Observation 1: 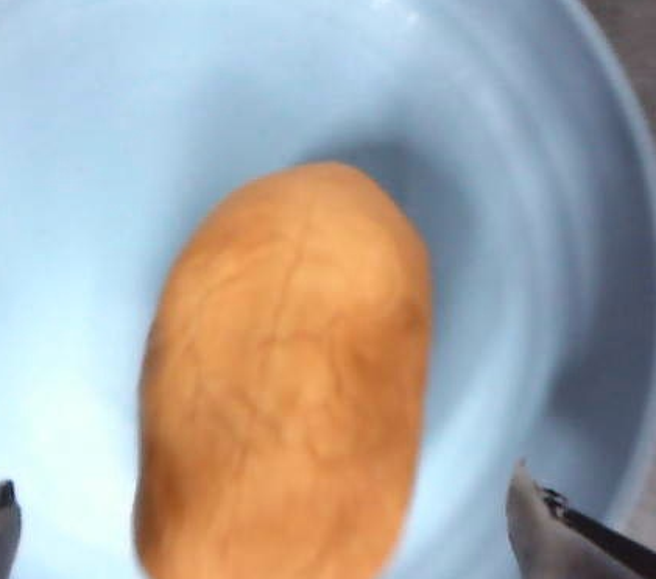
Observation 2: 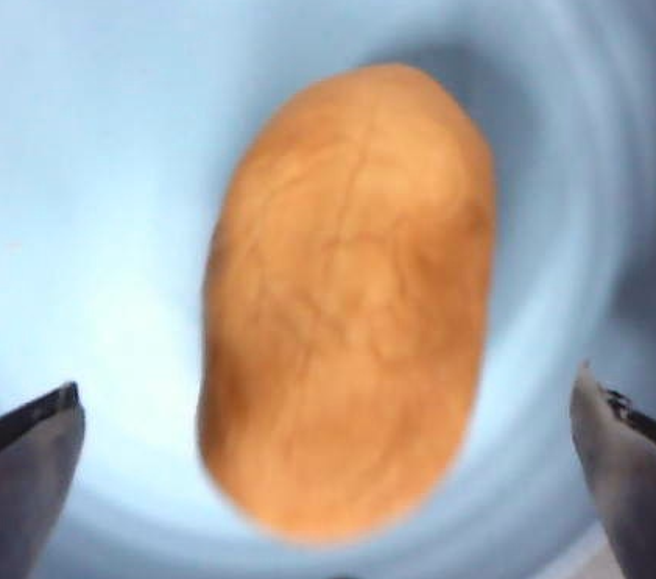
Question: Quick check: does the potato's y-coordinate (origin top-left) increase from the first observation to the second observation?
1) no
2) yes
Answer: 1) no

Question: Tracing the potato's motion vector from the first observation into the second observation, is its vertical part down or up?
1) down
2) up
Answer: 2) up

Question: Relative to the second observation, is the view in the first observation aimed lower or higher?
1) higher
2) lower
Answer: 1) higher

